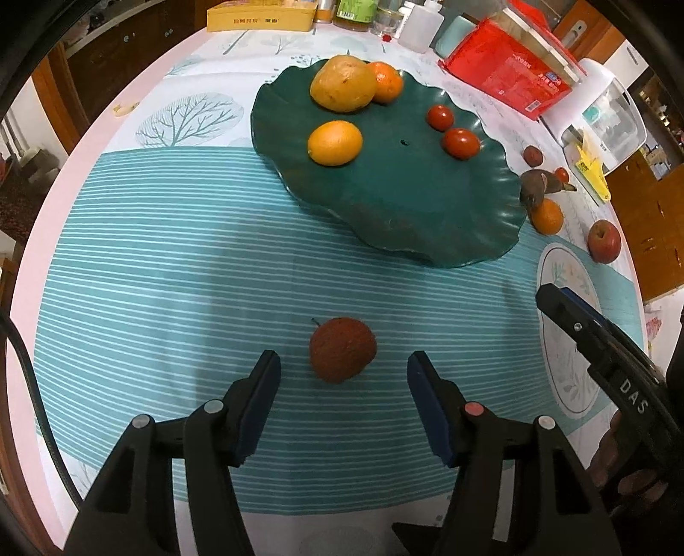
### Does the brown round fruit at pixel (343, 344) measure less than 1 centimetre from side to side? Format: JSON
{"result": false}

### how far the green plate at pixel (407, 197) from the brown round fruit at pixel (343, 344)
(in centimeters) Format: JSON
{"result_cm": 11.9}

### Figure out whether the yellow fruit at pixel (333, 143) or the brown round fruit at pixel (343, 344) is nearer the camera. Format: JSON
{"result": "brown round fruit"}

